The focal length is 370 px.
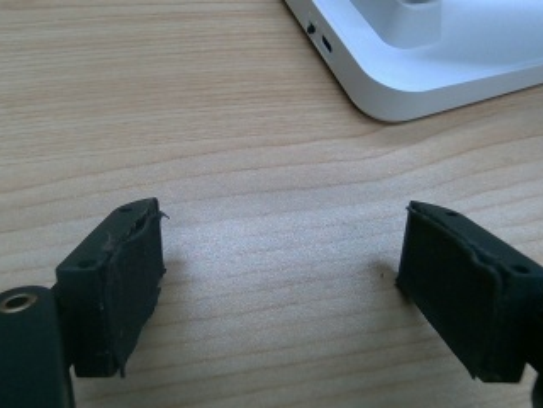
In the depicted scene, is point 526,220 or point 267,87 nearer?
point 526,220

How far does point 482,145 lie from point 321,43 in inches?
2.73

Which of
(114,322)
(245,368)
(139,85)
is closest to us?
(114,322)

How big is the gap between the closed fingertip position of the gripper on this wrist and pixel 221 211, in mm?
18

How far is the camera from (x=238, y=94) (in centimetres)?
14.1

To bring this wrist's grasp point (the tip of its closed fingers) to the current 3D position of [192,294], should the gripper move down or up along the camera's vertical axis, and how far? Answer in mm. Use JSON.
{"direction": "down", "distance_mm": 18}

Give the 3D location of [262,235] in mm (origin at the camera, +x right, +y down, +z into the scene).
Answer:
(-3, 10, 112)

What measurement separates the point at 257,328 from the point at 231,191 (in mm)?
44

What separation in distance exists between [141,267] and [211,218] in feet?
0.134

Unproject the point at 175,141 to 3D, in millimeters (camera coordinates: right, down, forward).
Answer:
(-34, -22, 128)

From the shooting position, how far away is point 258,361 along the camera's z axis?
3.71 inches

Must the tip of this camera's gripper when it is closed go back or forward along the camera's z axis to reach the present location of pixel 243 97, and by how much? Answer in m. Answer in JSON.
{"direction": "forward", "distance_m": 0.026}

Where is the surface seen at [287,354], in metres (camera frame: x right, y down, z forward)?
(0.004, 0.039, 0.095)

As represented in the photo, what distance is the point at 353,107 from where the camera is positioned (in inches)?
5.49

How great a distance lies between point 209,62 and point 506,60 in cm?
11.1

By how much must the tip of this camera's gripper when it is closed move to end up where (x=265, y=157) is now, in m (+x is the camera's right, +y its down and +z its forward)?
(-0.004, -0.024, 0.013)

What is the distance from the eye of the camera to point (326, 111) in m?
0.138

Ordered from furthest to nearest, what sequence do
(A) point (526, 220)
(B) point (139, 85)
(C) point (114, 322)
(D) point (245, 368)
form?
(B) point (139, 85), (A) point (526, 220), (D) point (245, 368), (C) point (114, 322)

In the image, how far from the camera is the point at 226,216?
0.115 metres

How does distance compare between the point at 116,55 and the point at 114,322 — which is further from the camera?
the point at 116,55

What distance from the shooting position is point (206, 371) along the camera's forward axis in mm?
92

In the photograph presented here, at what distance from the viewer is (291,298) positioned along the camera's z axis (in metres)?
0.103

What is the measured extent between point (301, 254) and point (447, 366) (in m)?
0.047

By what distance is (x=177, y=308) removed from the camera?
0.327 ft

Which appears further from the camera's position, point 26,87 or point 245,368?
point 26,87

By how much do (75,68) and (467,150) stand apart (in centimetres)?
15.2

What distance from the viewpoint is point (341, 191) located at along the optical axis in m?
0.121
